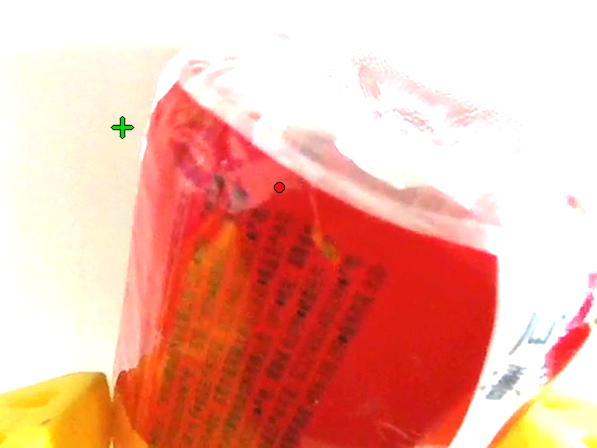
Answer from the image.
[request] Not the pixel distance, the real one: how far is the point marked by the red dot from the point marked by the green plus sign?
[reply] 6.6cm
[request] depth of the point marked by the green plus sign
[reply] 10.9cm
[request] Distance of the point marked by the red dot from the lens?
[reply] 5.4cm
